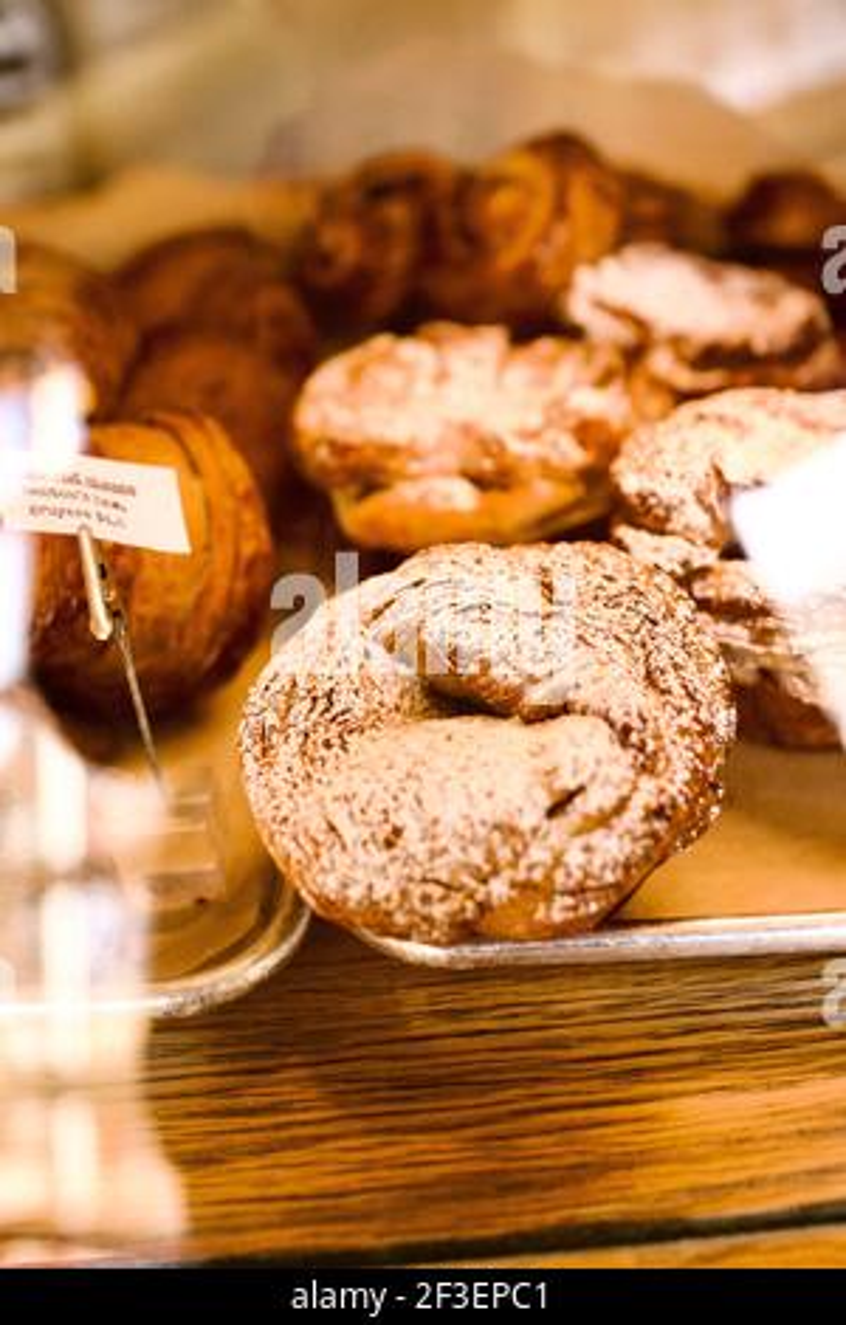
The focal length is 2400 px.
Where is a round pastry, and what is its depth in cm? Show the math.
Location: (486, 742)
Edge pixels: (255, 810), (723, 675)
Span in pixels = sqrt((723 - 255)^2 + (810 - 675)^2) = 487 px
Actual span ≈ 11.7 cm
Distance from the camera = focal length * actual span / span in pixels = 2400 * 11.7 / 487 = 57.7 cm
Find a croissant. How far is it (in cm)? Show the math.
Location: (156, 584)
Edge pixels: (94, 714), (229, 444)
Span in pixels = sqrt((229 - 94)^2 + (714 - 444)^2) = 302 px
Actual span ≈ 8.2 cm
Distance from the camera = focal length * actual span / span in pixels = 2400 * 8.2 / 302 = 65.2 cm
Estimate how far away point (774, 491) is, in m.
0.638
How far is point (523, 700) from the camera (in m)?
0.583
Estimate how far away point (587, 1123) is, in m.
0.557
